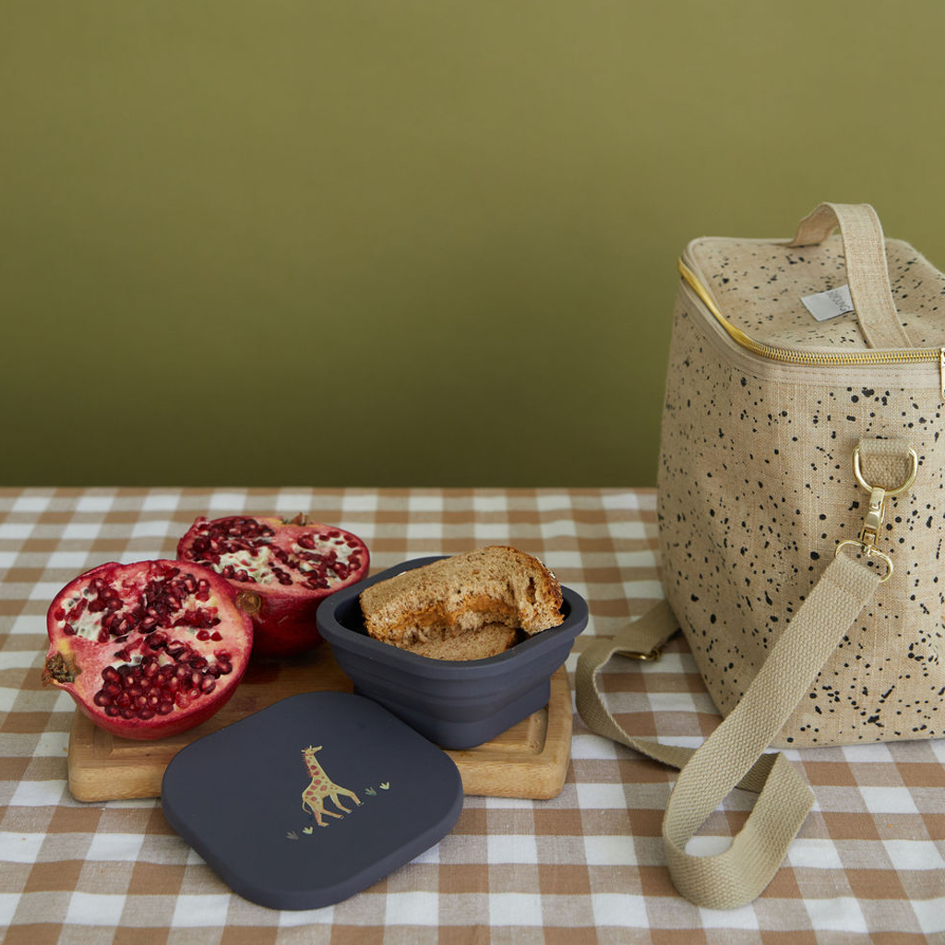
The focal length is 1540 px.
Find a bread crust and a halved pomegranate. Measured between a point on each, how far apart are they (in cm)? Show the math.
Bread crust: pixel (463, 598), depth ~ 84.7 cm
Halved pomegranate: pixel (147, 645), depth ~ 83.9 cm
Offset in the image plane ~ 17.4 cm
Depth offset = 84.7 - 83.9 = 0.8 cm
Total distance = sqrt(offset in the image plane**2 + depth offset**2) = sqrt(17.4**2 + 0.8**2) = 17.4 cm
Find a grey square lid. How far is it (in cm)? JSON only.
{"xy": [311, 799], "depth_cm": 79.1}
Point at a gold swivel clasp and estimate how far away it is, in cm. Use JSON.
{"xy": [877, 512], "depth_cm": 81.3}
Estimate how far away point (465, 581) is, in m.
0.85
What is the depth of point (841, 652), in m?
0.85
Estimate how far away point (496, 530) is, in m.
1.12
